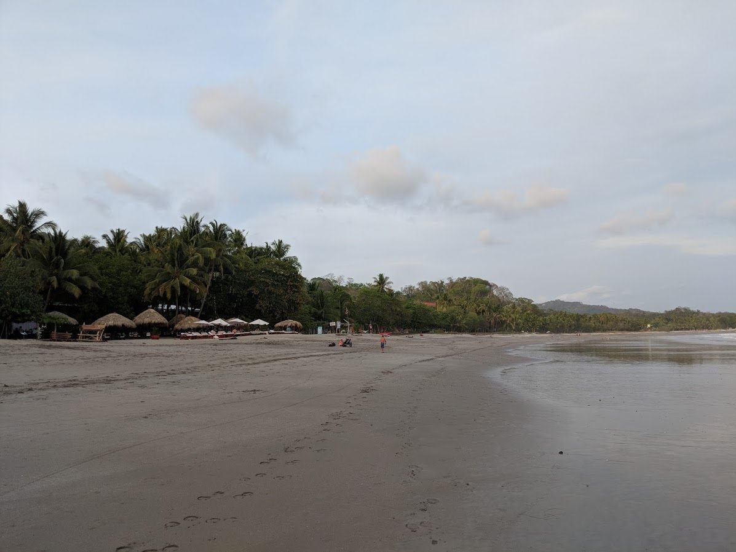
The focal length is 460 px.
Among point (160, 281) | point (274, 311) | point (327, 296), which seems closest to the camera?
point (160, 281)

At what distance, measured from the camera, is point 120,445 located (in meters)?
6.02

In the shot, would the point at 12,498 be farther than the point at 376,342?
No

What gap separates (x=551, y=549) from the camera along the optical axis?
3779 mm

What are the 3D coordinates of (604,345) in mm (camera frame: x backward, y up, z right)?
(-45724, -6960, 23534)

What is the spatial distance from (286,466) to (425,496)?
5.69ft

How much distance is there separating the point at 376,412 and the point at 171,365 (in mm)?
9638

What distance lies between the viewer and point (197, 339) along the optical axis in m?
34.5

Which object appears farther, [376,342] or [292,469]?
[376,342]

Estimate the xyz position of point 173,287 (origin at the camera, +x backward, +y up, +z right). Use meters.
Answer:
(-40.17, -1.07, -16.93)

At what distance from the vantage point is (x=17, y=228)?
122 ft

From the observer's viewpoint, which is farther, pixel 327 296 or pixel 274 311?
pixel 327 296

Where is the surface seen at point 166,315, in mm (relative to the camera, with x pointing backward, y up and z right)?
(-45704, -3900, -19938)

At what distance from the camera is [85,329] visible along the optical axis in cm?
3016

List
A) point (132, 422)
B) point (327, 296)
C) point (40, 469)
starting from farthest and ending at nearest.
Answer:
point (327, 296)
point (132, 422)
point (40, 469)

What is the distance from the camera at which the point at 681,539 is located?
4.00m

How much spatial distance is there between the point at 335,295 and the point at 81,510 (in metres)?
64.9

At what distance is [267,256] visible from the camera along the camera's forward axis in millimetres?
58482

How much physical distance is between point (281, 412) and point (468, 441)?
3.47 meters

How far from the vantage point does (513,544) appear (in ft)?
12.6

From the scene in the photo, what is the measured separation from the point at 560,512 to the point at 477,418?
175 inches

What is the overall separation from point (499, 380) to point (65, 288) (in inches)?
1236

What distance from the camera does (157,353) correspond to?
20.9 metres
